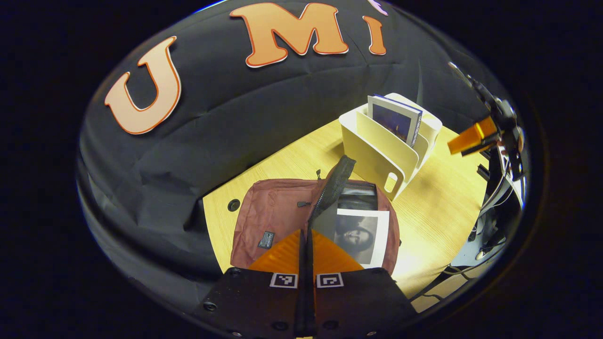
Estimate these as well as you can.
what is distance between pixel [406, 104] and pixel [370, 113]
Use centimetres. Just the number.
13.2
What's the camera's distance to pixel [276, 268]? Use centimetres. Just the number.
7.5
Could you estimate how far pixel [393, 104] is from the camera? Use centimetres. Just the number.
29.5
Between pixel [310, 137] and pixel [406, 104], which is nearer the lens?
pixel [406, 104]
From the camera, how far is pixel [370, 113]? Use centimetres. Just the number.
39.6
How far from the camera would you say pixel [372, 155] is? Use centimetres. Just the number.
34.6
